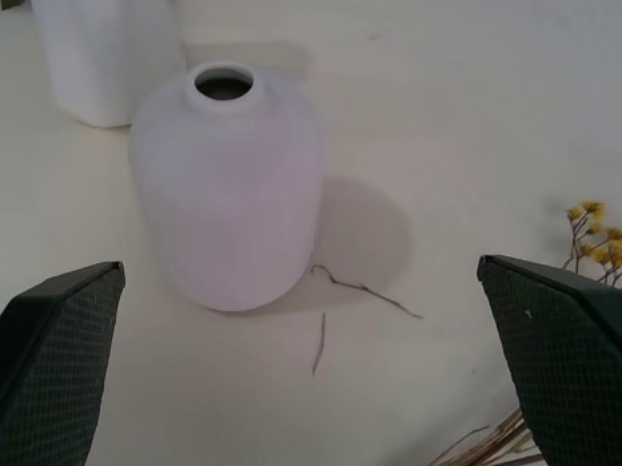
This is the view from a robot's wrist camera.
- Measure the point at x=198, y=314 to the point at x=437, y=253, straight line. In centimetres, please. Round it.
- 12 centimetres.
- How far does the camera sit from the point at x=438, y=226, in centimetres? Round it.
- 27 centimetres.
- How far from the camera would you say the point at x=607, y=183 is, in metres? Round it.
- 0.29 metres.
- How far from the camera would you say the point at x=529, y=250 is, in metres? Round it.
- 0.27 metres.
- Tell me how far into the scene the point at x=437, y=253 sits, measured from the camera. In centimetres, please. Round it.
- 26 centimetres.
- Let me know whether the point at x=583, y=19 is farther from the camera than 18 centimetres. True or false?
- True.
